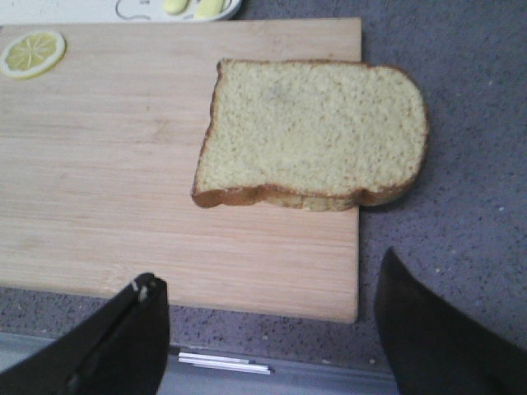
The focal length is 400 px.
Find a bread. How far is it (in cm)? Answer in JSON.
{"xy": [310, 135], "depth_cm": 25.6}
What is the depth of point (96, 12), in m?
0.394
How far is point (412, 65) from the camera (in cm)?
31.7
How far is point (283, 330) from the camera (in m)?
0.235
